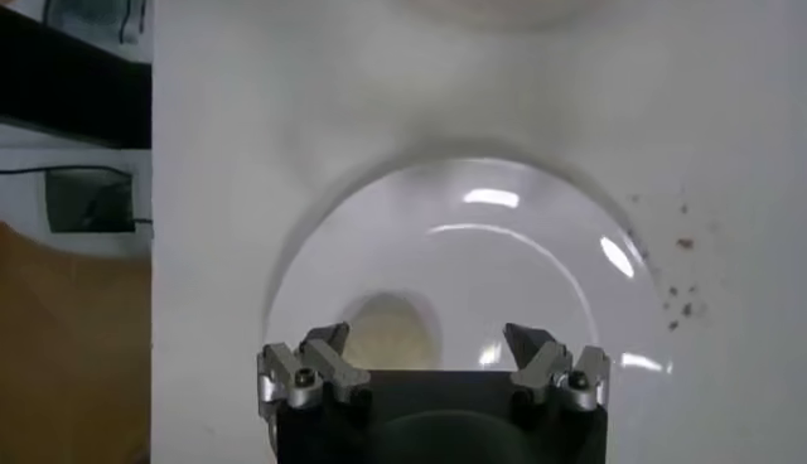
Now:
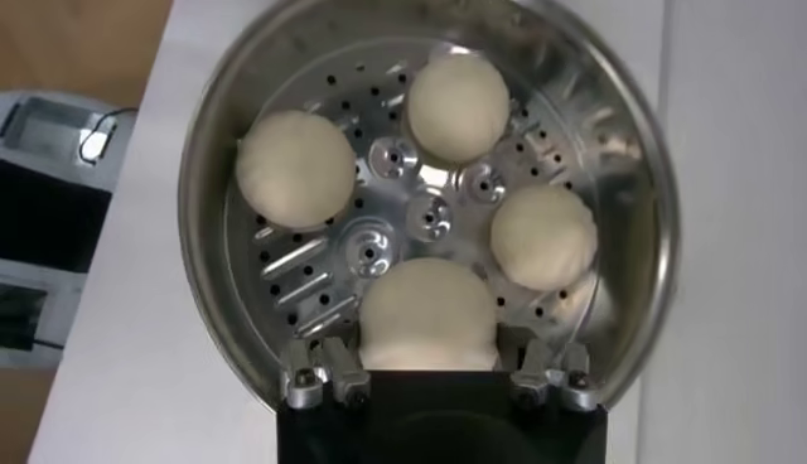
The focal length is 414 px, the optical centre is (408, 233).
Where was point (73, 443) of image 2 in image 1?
[189, 144]
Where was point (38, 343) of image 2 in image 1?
[138, 222]
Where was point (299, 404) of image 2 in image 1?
on the gripper
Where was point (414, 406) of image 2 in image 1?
on the gripper
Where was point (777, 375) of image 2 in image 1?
out of view
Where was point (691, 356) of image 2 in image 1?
out of view
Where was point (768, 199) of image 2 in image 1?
out of view
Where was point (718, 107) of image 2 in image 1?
out of view
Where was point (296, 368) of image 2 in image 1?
on the gripper
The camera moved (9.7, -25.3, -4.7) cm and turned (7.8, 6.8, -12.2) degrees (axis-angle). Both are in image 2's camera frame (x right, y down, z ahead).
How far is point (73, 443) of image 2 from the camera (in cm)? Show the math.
Match in image 1: (189, 144)
Lens distortion: small
With the camera's turn undone = (189, 144) rotated by (-7.8, -6.8, 12.2) degrees = (149, 146)
Disparity in y = 146 - 443 = -297 px
Pixels from centre = 146 - 233 = -87 px
Depth = (focal length * move down - pixels from centre * move ahead) / disparity = (414 * (-25.3) - (-87) * (-4.7)) / (-297) = (-10474.2 - 408.9) / (-297) = -10883.1 / (-297) = 36.6 cm
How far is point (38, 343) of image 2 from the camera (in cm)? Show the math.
Match in image 1: (138, 222)
Lens distortion: small
With the camera's turn undone = (138, 222) rotated by (-7.8, -6.8, 12.2) degrees = (67, 212)
Disparity in y = 212 - 343 = -131 px
Pixels from centre = 212 - 233 = -21 px
Depth = (focal length * move down - pixels from centre * move ahead) / disparity = (414 * (-25.3) - (-21) * (-4.7)) / (-131) = (-10474.2 - 98.7) / (-131) = -10572.9 / (-131) = 80.7 cm
